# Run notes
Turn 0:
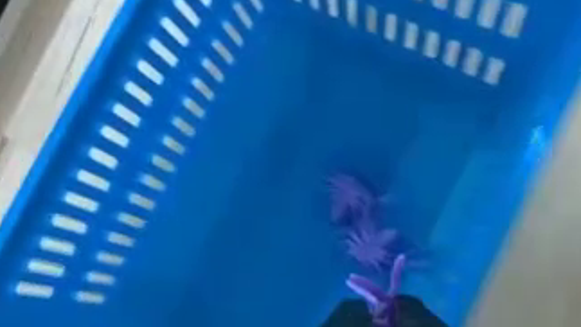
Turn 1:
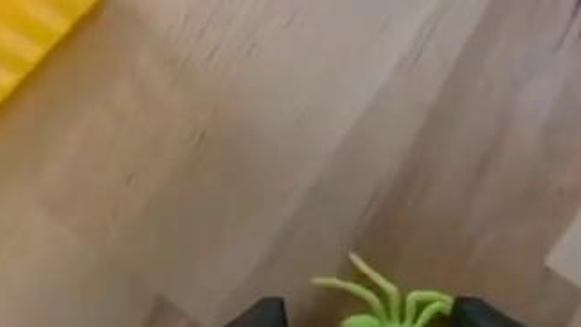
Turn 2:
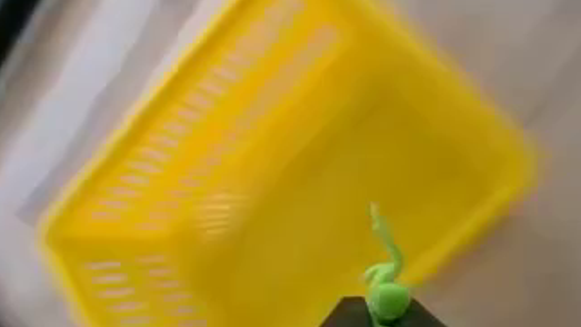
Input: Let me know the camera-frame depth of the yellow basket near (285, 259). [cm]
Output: Maybe 23.9 centimetres.
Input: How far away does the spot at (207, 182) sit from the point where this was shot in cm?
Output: Its depth is about 25.6 centimetres.
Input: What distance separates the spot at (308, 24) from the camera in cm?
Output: I'd say 22.1 centimetres.
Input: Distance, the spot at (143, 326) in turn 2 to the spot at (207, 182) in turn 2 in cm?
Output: Around 6.7 centimetres.
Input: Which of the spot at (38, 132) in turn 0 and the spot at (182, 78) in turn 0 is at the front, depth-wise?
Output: Closer: the spot at (182, 78) in turn 0
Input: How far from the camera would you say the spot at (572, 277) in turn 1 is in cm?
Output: The spot at (572, 277) in turn 1 sits about 10.1 centimetres away.
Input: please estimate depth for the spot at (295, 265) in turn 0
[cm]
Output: Around 19.2 centimetres.
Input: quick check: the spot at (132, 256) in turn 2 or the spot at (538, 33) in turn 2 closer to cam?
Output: That's the spot at (538, 33) in turn 2.
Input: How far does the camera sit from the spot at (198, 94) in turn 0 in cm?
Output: Estimated at 19.7 centimetres.
